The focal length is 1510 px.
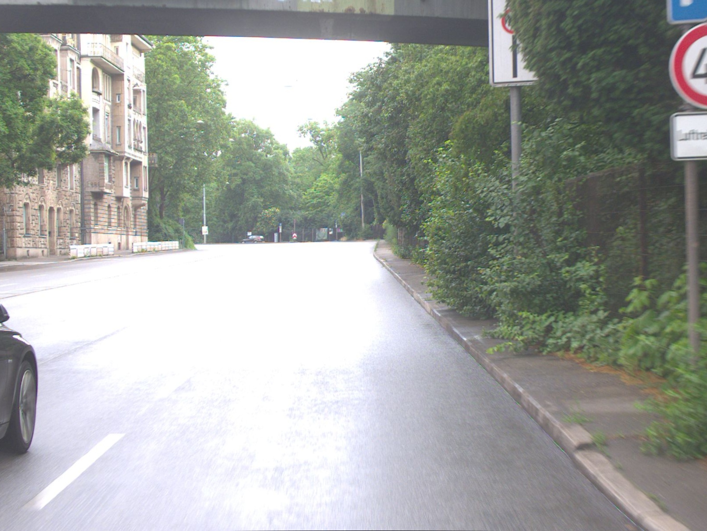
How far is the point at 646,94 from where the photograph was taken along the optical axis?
11.3m

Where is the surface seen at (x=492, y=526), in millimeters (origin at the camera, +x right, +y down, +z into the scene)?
(743, 1384, 8099)

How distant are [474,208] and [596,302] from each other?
663cm

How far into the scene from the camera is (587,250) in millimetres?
17504

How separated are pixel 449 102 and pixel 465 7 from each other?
7235 millimetres

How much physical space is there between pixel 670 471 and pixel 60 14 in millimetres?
14602

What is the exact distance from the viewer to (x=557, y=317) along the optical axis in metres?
17.9

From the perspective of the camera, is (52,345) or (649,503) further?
(52,345)

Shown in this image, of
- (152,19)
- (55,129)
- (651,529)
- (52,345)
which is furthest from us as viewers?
(55,129)

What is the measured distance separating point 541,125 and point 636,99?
9.52m

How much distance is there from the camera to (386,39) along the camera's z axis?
23704 millimetres

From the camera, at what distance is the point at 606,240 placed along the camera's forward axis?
53.7ft

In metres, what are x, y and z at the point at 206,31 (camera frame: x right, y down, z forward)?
(-2.27, -3.57, 23.31)

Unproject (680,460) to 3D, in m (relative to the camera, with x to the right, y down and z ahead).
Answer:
(2.05, 1.21, 9.50)

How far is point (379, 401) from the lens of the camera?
13.8 metres

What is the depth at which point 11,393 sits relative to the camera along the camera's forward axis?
9598mm

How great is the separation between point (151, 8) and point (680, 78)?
1244cm

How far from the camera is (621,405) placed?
1220 cm

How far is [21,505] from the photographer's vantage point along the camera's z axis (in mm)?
8531

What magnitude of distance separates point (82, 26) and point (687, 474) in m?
15.5

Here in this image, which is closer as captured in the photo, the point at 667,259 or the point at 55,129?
the point at 667,259

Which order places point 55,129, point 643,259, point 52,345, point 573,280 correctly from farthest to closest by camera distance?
point 55,129
point 52,345
point 573,280
point 643,259

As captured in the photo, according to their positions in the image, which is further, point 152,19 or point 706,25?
point 152,19
